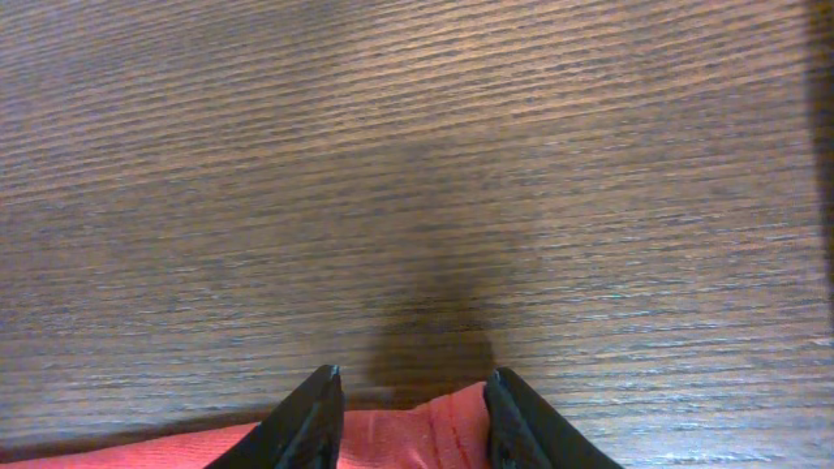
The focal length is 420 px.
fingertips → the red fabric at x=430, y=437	1.3 centimetres
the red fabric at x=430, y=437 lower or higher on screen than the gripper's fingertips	lower
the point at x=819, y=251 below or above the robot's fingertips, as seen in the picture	above
